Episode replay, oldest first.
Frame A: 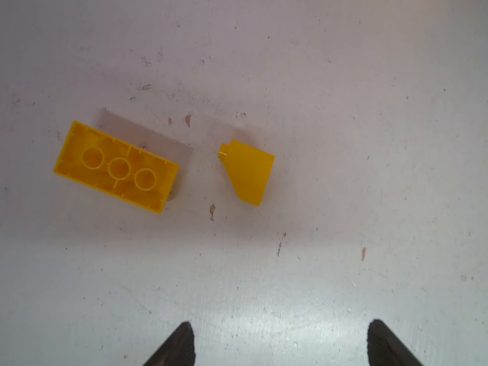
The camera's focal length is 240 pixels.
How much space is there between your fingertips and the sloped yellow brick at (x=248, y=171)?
9.0 cm
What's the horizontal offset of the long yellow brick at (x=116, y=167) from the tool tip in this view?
9.8 cm to the left
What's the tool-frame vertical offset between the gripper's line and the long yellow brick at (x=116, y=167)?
3.8 cm up
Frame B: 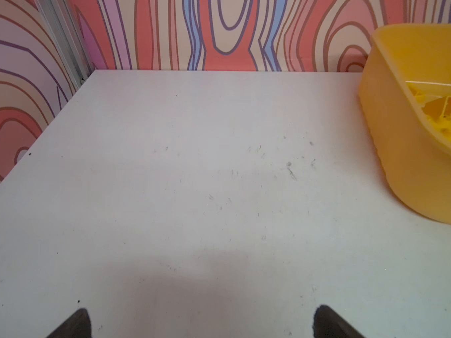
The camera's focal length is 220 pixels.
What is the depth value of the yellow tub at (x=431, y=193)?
17.0 cm
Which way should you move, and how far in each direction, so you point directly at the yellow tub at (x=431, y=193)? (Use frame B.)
17.9 cm to the right, 1.3 cm up
